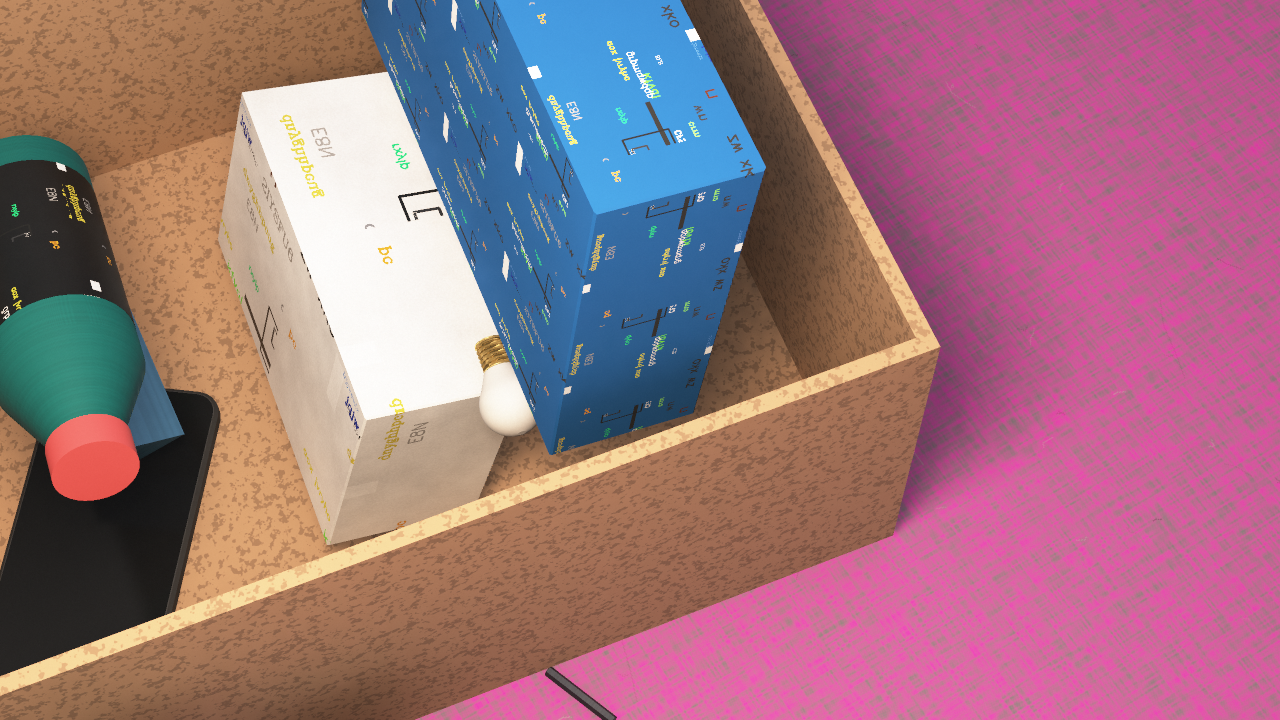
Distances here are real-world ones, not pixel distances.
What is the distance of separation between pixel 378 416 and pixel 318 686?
10.1 centimetres

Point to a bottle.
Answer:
(65, 321)

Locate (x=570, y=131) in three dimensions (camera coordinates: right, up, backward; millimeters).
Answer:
(-21, 70, -636)

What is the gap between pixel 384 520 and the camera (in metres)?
0.839

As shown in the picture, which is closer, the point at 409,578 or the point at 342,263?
the point at 409,578

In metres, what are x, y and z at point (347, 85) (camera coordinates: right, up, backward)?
(-0.118, 0.111, -0.840)

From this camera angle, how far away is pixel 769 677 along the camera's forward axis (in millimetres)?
835

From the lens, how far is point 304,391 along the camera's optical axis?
82.6cm

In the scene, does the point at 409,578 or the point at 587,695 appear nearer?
the point at 409,578

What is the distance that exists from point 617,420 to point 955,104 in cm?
29.6

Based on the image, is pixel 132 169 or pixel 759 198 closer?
pixel 759 198

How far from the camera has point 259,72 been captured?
36.40 inches

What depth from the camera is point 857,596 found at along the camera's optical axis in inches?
33.47

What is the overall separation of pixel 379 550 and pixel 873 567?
0.833 ft

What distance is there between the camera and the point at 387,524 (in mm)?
844

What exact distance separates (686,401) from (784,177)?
0.106 metres

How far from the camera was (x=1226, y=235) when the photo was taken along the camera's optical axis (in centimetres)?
92.5

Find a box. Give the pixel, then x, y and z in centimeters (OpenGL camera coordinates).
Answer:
(358, 304), at (-10.6, 2.1, -78.5)

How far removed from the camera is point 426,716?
2.721ft
